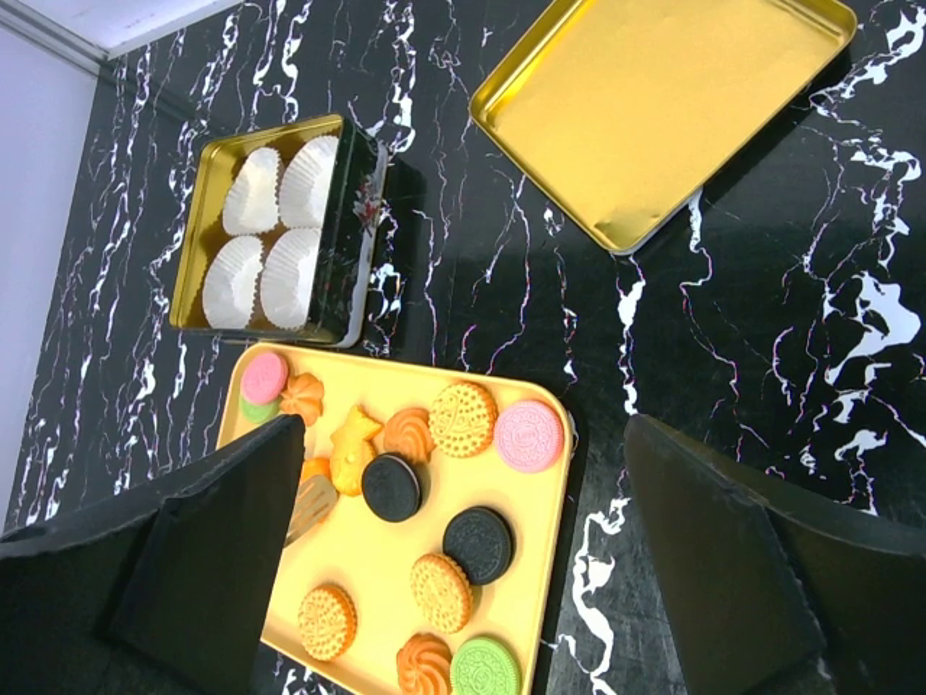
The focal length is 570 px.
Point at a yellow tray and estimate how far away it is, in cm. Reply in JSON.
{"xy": [365, 553], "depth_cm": 39.8}
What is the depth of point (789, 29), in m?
0.319
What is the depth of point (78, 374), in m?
0.635
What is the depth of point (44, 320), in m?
0.700
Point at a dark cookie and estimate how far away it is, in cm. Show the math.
Pixel: (478, 536)
Edge pixels: (456, 516), (505, 571)
Span in the image = √((505 − 456)² + (571 − 516)²) = 74 px
True span ≈ 4.4 cm
Depth = focal length × true span / span in the image = 570 × 4.4 / 74 = 33.9 cm
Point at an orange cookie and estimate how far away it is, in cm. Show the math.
Pixel: (442, 592)
Edge pixels: (422, 557), (462, 627)
Span in the image = √((462 − 422)² + (627 − 557)²) = 81 px
True span ≈ 4.6 cm
Depth = focal length × true span / span in the image = 570 × 4.6 / 81 = 32.4 cm
